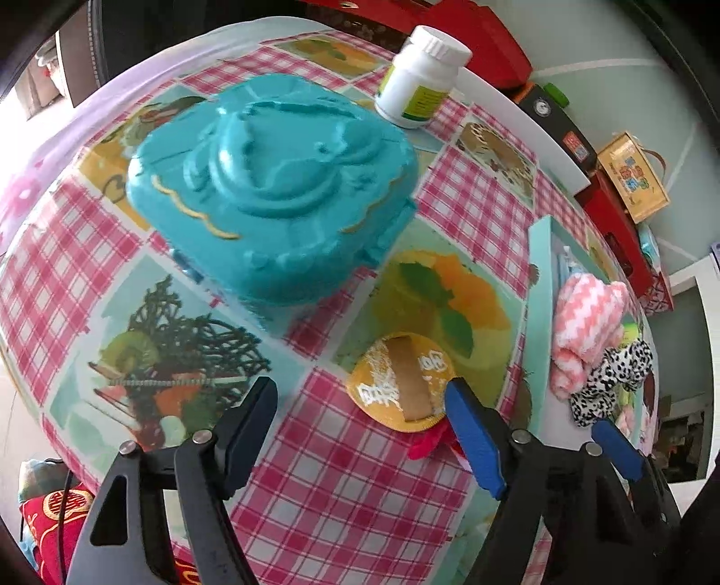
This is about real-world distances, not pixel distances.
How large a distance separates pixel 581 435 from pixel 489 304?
6.86 inches

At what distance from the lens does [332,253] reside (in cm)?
6.1

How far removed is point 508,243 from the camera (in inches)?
8.33

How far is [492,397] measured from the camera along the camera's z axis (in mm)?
161

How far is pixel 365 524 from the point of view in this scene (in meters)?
0.111

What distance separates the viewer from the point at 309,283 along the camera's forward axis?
6.1cm

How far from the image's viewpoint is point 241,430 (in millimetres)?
76

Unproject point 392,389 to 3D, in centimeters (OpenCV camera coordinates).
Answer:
(1.4, 3.4, 11.4)

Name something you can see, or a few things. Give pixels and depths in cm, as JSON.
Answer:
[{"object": "teal box", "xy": [270, 180], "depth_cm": 5.6}]

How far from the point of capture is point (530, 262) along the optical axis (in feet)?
0.688

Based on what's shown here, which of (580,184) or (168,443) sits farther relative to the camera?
(580,184)

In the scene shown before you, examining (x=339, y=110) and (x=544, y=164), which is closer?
(x=339, y=110)

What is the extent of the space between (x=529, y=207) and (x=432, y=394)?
0.257 meters

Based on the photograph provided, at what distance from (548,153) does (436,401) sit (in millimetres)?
475

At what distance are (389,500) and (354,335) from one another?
93mm

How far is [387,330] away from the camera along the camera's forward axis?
15.2cm

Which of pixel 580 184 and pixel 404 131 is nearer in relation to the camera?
pixel 404 131

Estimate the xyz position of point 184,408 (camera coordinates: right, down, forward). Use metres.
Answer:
(-0.082, 0.047, 0.105)
